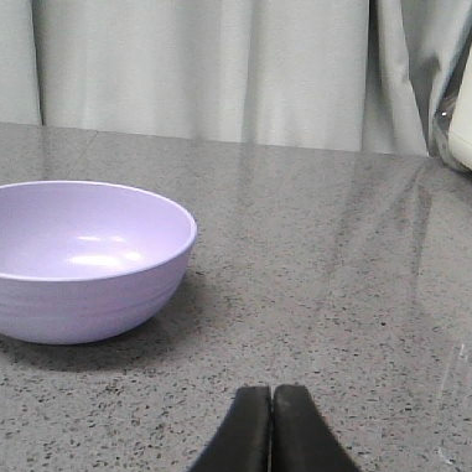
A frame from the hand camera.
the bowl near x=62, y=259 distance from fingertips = 288 mm.
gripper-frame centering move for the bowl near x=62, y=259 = 125 mm to the left, 53 mm down.
